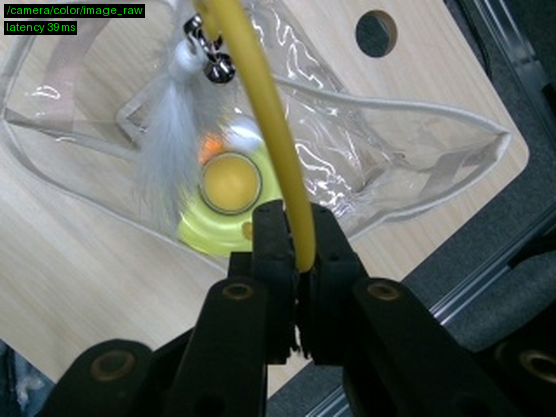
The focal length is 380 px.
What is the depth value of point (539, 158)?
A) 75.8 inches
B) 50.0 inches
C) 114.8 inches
B) 50.0 inches
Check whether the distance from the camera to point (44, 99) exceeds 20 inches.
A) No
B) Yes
A) No
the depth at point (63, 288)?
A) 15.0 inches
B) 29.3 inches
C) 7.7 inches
A) 15.0 inches
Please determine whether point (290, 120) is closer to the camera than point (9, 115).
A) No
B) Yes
A) No
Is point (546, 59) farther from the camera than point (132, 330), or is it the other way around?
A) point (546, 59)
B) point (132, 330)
A) point (546, 59)
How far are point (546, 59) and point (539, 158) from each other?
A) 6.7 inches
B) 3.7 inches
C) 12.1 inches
C) 12.1 inches
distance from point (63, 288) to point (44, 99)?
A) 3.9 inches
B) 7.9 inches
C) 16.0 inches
B) 7.9 inches
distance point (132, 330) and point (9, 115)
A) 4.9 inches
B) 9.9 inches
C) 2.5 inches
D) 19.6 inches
B) 9.9 inches
